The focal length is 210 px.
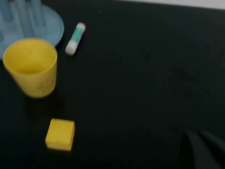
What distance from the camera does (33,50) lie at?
0.373 m

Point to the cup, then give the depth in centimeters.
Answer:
(32, 67), 39.1 centimeters

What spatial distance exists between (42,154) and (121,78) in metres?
0.210

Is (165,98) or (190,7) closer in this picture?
(165,98)

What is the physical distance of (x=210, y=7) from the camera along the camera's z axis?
0.667 m

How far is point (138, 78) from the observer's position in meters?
0.448

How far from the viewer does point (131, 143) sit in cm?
35.8

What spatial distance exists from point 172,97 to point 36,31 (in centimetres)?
33.6

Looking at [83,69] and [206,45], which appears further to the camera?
[206,45]

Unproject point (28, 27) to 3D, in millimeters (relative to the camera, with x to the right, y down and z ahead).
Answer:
(-161, -119, 423)

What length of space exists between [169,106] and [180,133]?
55mm

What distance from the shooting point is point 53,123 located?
0.323 metres

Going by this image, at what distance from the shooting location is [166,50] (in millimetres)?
511

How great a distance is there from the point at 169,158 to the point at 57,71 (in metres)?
0.263

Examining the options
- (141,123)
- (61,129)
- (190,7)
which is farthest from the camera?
(190,7)

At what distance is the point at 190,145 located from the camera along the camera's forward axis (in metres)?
0.096

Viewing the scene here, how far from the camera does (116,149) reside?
1.140 ft

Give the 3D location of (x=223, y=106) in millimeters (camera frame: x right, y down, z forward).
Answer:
(229, 39, 432)
